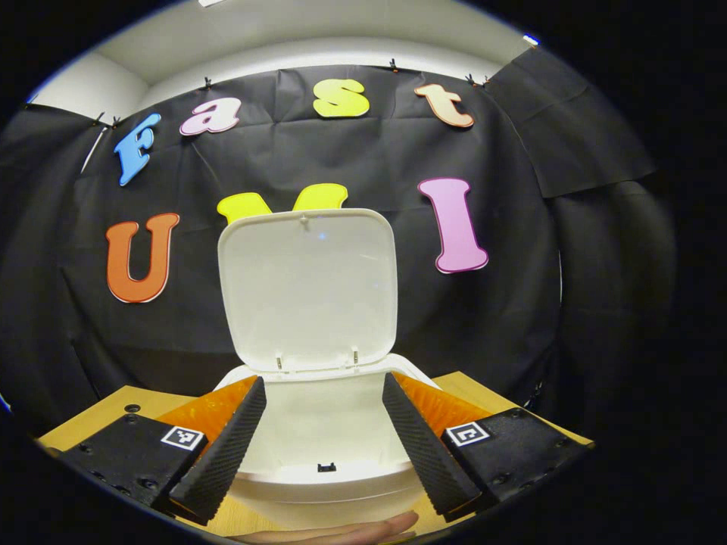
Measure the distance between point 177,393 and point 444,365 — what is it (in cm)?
77.5

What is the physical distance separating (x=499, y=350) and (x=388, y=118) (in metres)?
0.89

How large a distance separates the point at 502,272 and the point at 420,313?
0.904 feet

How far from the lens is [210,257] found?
1.675 feet

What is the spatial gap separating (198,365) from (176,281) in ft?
0.82

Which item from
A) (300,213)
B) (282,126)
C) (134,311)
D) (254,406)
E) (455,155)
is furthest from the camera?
(455,155)

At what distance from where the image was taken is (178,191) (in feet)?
1.62

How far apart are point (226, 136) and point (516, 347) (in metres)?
1.11

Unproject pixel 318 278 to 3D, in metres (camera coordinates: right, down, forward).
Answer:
(-0.045, 0.006, 0.240)

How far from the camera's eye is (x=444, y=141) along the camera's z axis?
673 mm

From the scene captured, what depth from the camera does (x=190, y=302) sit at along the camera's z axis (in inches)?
18.89

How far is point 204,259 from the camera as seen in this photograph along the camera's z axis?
506 millimetres

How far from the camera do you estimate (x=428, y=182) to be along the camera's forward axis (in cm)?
64.5

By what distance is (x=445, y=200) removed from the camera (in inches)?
25.10

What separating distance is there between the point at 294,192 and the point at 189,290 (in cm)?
39.3

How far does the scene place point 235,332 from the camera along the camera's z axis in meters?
0.23

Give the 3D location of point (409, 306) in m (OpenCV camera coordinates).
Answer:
(0.127, 0.103, 0.648)

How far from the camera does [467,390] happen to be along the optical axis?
538 mm

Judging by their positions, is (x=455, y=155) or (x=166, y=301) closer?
(x=166, y=301)

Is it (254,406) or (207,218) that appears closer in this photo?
(254,406)

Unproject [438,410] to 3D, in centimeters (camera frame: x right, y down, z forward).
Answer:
(4.0, 7.6, 9.8)

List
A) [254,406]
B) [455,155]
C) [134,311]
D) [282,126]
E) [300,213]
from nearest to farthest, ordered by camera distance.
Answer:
[254,406]
[300,213]
[134,311]
[282,126]
[455,155]

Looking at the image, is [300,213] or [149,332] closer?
[300,213]
